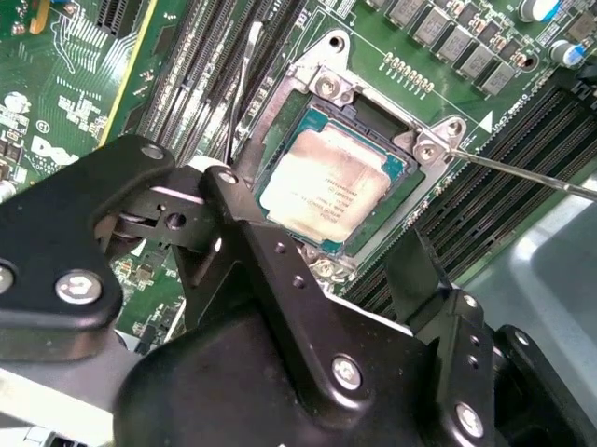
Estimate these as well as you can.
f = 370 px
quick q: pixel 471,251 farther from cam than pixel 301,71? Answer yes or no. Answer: Yes
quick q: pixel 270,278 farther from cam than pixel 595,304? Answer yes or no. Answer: No
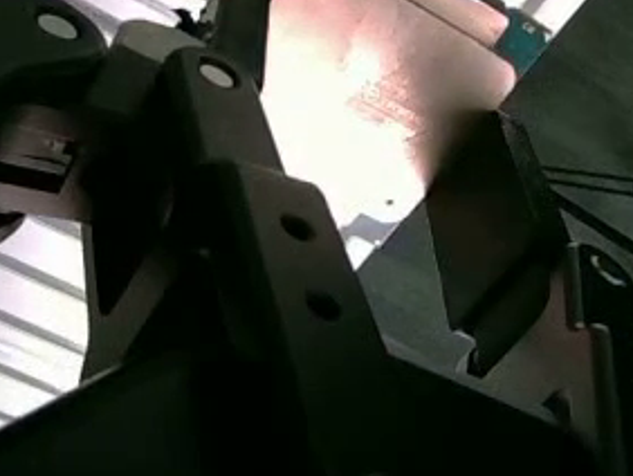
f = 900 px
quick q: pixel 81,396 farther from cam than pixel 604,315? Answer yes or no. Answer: No
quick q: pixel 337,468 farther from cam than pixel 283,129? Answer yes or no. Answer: No
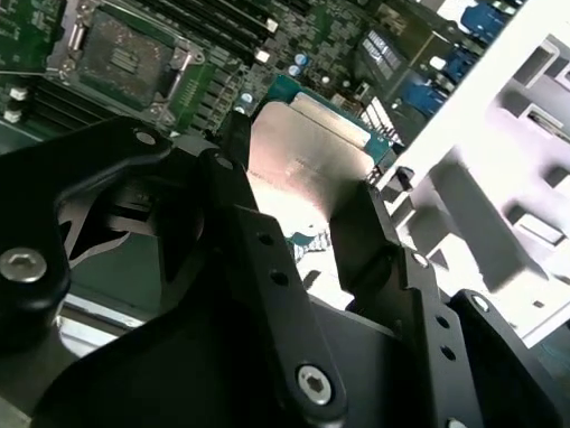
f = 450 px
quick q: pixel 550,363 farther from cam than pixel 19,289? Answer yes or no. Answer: Yes
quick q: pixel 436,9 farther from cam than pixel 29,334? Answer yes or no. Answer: Yes
